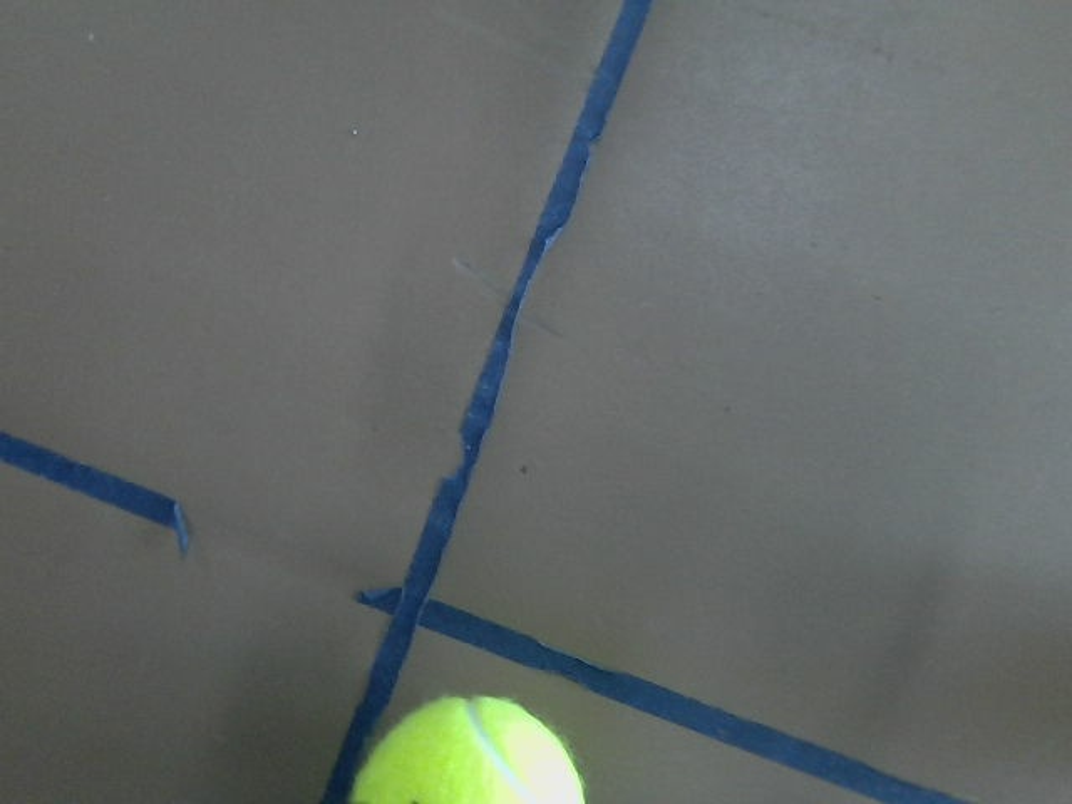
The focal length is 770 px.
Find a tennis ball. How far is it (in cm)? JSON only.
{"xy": [463, 749], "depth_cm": 21.4}
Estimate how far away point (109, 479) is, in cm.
28.0
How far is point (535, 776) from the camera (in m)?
0.212
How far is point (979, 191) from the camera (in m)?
0.274
